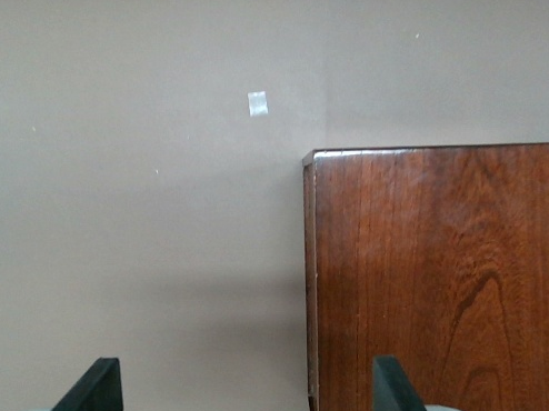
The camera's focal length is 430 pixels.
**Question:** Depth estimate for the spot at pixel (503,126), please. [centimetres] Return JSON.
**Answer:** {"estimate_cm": 58.7}

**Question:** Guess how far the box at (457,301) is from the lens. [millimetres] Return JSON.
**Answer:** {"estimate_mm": 389}

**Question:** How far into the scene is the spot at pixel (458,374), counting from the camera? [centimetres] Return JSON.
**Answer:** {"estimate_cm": 39.4}

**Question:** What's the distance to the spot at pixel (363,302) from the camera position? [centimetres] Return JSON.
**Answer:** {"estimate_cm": 39.1}

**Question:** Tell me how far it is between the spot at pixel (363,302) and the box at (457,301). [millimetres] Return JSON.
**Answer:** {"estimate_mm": 83}

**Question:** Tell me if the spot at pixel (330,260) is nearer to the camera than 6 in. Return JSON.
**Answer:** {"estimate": false}

